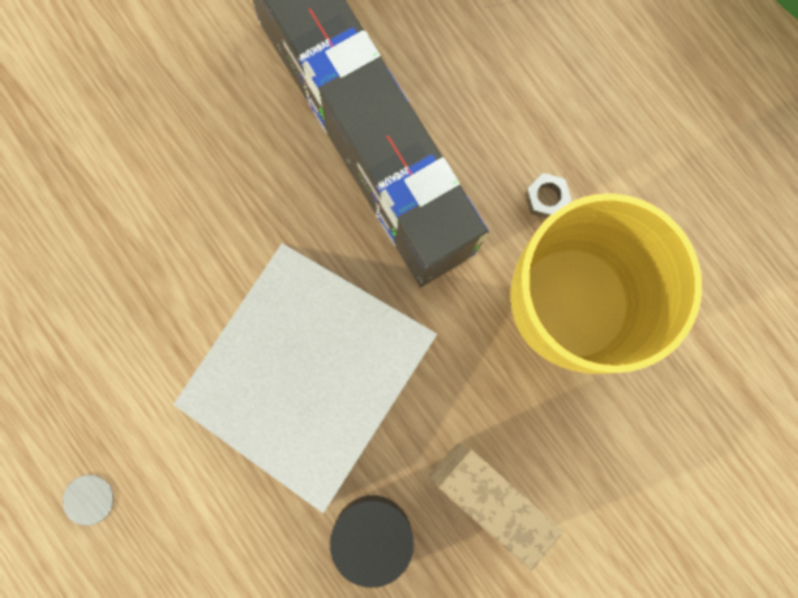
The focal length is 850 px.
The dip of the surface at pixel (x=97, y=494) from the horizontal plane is 0 degrees.
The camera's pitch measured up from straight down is 8 degrees.
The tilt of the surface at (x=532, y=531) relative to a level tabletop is 0 degrees.
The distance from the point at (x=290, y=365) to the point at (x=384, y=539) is 7.6 centimetres.
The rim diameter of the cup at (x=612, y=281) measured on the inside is 5.7 centimetres.
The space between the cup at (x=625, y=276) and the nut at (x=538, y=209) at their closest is 1.1 centimetres.
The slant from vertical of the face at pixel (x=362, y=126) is 90 degrees.
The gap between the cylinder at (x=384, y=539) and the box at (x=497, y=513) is 1.7 centimetres.
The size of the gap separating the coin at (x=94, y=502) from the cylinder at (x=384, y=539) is 8.8 centimetres.
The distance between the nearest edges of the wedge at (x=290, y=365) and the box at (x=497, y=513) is 2.8 centimetres.
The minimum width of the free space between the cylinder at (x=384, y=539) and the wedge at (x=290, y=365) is 0.6 centimetres.
